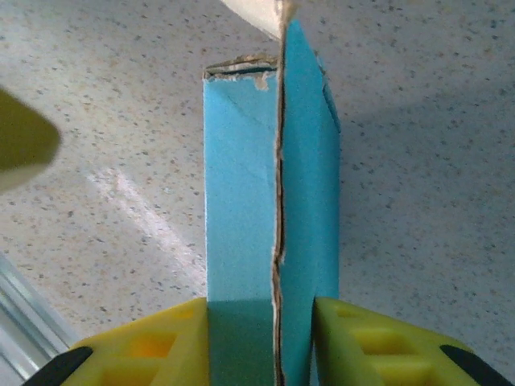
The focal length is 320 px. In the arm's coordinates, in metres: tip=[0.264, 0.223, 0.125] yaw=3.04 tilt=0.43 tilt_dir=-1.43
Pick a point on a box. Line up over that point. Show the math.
Box: at (241, 202)
Going straight down, the gripper lands at: (263, 313)
Offset right in the image ≈ -0.002 m
Offset up in the image ≈ 0.034 m
Image right, in the arm's axes = (cos(yaw), sin(yaw)) = (cos(3.04), sin(3.04)) = (-0.995, 0.101)
Image up, in the arm's axes = (-sin(yaw), cos(yaw)) = (-0.101, -0.995)
Move = offset right × image right + offset up × image up = -0.002 × (-0.995, 0.101) + 0.034 × (-0.101, -0.995) = (-0.001, -0.034) m
Target = tip + move = (0.264, 0.223) + (-0.001, -0.034) = (0.263, 0.189) m
Length of the move = √((-0.001)² + (-0.034)²) = 0.034 m
Lined up already (within 0.02 m)? 0.034 ≥ 0.02, so no
